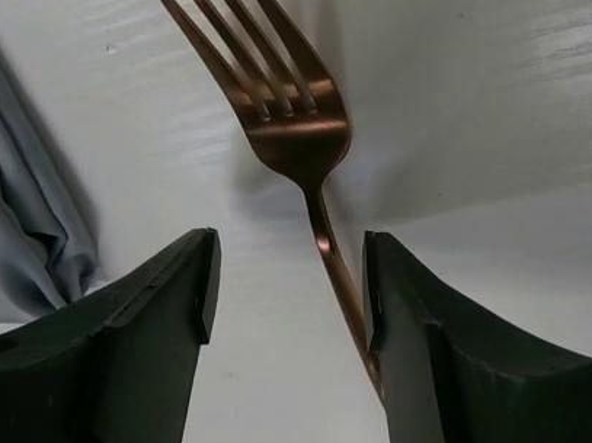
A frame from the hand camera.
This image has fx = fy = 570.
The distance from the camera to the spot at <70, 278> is 183 millimeters.
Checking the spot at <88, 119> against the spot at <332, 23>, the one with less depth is the spot at <332, 23>.
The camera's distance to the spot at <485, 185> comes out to 140 millimeters.
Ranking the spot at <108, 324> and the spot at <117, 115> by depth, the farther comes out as the spot at <117, 115>.
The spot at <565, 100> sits 121 millimeters from the camera.
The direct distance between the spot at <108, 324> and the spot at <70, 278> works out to 104 millimeters.
